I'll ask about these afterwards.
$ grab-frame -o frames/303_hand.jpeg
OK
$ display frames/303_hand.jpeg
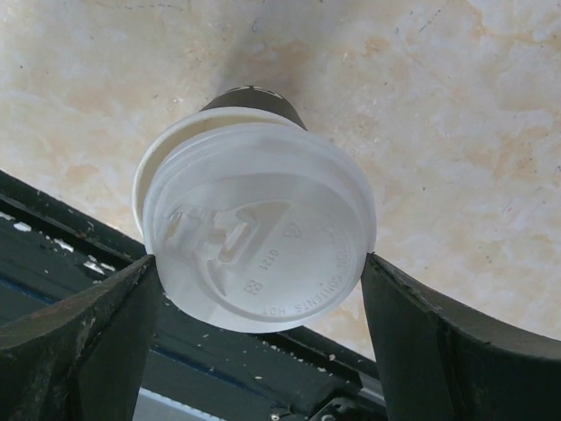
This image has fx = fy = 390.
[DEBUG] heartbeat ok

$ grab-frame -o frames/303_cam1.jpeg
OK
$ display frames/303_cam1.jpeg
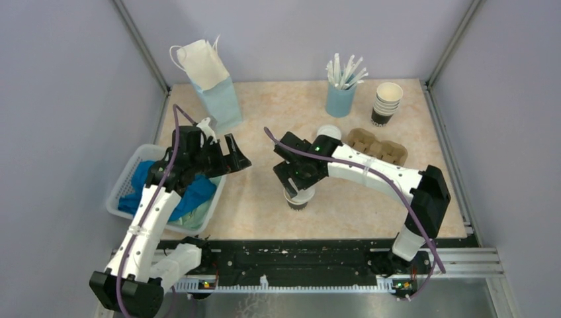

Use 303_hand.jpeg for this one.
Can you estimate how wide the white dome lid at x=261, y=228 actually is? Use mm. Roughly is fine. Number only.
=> 93
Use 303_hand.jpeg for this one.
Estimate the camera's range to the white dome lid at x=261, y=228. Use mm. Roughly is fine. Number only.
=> 134
